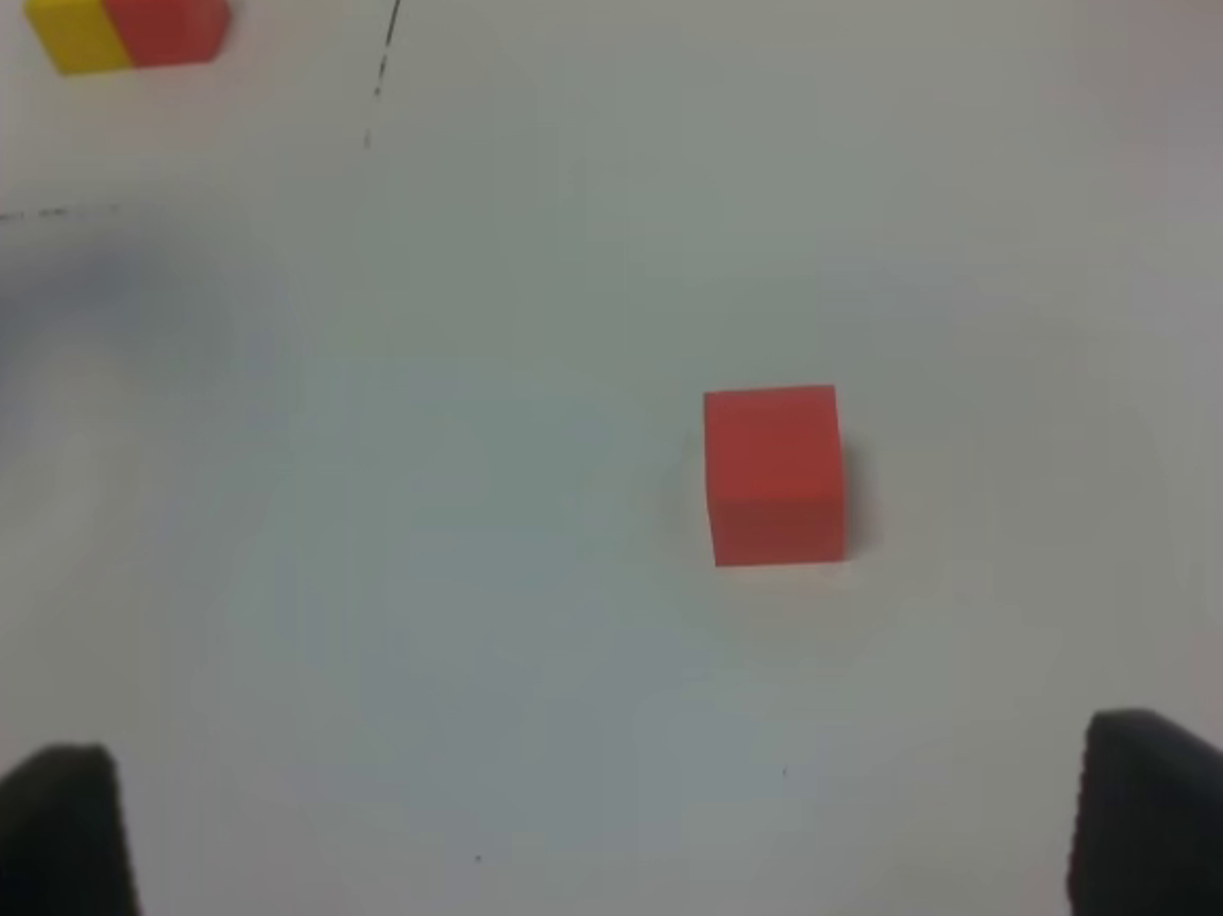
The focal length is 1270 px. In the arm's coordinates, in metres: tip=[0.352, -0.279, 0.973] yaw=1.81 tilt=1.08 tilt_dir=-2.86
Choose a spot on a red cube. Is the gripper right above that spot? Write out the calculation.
Red cube: at (777, 474)
Going straight down, the gripper lands: below the picture
Gap right in the picture: about 0.045 m
Gap up in the picture: about 0.161 m
Picture right, in the arm's axes = (cos(yaw), sin(yaw)) = (cos(1.81), sin(1.81)) = (-0.237, 0.972)
Picture up, in the arm's axes = (-sin(yaw), cos(yaw)) = (-0.972, -0.237)
Move = gap right * picture right + gap up * picture up = 0.045 * (-0.237, 0.972) + 0.161 * (-0.972, -0.237) = (-0.167, 0.006) m
Target = tip + move = (0.352, -0.279) + (-0.167, 0.006) = (0.185, -0.273) m
Length of the move = sqrt((-0.167)^2 + 0.006^2) = 0.167 m
Lined up (within 0.02 m)? 0.167 >= 0.02, so no
